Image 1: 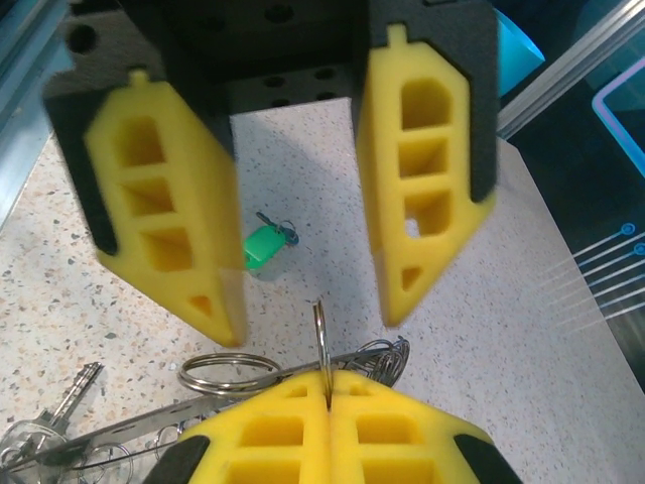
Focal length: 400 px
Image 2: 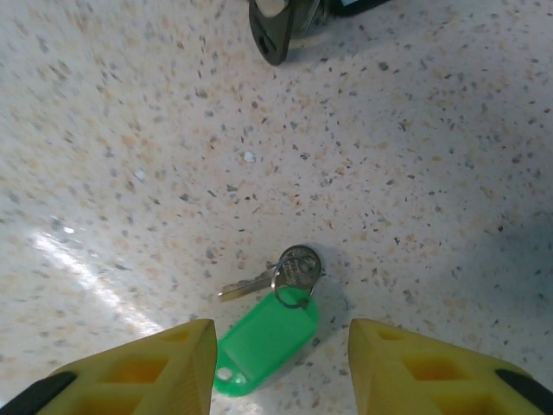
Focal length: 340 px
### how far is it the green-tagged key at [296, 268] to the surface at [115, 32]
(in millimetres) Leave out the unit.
113

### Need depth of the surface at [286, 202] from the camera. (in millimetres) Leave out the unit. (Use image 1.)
335

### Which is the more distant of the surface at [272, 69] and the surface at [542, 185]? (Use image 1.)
surface at [542, 185]

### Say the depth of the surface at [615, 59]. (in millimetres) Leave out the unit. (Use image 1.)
676

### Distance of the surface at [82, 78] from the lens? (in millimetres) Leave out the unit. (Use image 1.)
80

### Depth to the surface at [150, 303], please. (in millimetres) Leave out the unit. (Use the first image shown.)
227

